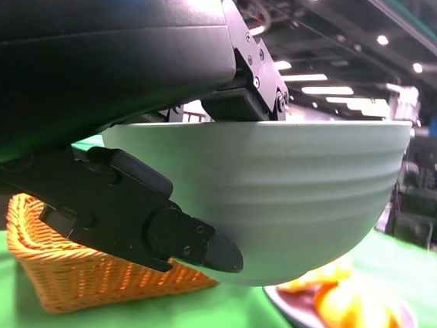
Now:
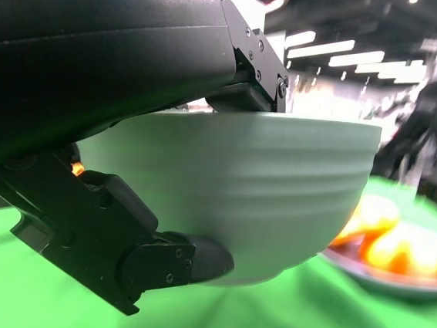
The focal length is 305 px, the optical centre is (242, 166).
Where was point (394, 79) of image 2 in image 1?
[361, 111]
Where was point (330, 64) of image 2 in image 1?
[303, 91]
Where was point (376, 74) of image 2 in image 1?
[345, 104]
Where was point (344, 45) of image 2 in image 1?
[316, 76]
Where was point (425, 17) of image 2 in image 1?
[390, 59]
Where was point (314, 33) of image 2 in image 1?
[289, 62]
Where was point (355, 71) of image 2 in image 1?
[326, 99]
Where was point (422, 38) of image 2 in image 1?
[388, 79]
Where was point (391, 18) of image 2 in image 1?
[360, 57]
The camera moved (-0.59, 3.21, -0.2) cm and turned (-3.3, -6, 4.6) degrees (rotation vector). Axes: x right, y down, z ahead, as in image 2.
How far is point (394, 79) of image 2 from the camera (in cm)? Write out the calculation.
Match in image 1: (361, 111)
Lens distortion: small
With the camera's turn undone = (361, 111) rotated by (3.3, 6, -4.6) degrees = (395, 78)
Parallax in x = 395 - 394 = 1 px, too small to triangulate
Estimated depth ≈ 522.0 cm
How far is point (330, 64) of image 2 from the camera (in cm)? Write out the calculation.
Match in image 1: (303, 91)
Lens distortion: small
With the camera's turn undone = (303, 91) rotated by (3.3, 6, -4.6) degrees = (331, 64)
Parallax in x = 331 - 330 = 1 px, too small to triangulate
Estimated depth ≈ 569.1 cm
